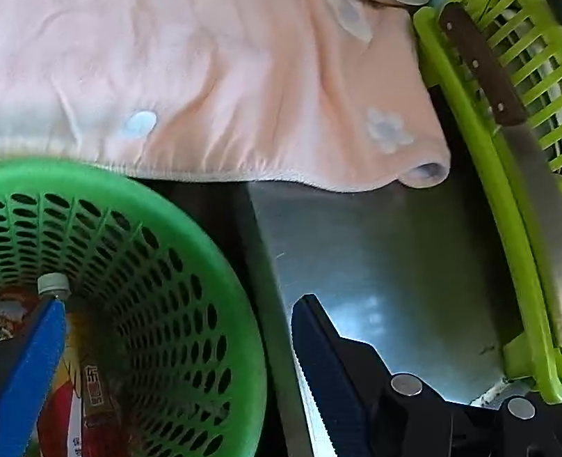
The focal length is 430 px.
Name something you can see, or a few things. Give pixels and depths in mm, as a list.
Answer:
- cleaver (525, 173): 311 mm
- peach towel (73, 12): 238 mm

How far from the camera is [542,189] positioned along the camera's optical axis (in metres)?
0.298

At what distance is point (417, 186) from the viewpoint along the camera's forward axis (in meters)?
0.338

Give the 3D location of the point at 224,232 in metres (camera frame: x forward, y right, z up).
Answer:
(0.314, -0.042, -0.003)

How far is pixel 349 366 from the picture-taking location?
0.093m

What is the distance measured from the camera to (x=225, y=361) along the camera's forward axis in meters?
0.282

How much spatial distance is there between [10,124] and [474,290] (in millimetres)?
390

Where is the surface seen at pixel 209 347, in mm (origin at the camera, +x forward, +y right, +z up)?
(296, -49, -86)

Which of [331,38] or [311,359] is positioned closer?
[311,359]

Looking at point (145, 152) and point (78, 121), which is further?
point (145, 152)

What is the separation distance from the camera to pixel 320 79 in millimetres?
309

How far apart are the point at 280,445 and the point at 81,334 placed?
191 millimetres

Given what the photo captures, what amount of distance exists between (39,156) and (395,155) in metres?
0.258

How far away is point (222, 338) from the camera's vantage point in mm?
283

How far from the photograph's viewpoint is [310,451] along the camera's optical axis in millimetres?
239

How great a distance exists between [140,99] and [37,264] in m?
0.198

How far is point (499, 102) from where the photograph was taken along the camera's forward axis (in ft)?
1.013

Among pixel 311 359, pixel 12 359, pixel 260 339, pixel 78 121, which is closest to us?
pixel 12 359
